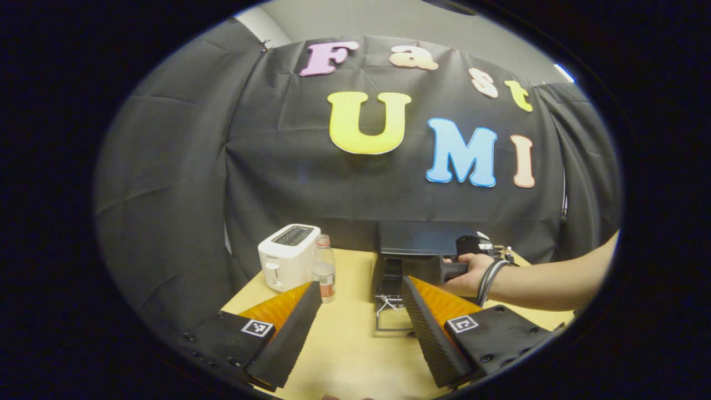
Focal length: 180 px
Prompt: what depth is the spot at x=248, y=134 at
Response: about 63.5 centimetres

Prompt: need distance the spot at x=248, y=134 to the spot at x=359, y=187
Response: about 57.6 centimetres

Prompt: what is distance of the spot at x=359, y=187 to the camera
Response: about 70.5 centimetres

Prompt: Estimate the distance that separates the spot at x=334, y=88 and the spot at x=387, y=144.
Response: about 38.4 centimetres

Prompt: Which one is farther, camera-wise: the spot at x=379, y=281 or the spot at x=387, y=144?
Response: the spot at x=387, y=144

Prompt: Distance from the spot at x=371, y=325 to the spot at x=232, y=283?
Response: about 76.3 centimetres

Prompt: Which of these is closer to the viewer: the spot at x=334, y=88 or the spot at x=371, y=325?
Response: the spot at x=371, y=325

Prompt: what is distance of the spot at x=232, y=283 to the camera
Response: about 66.6 centimetres

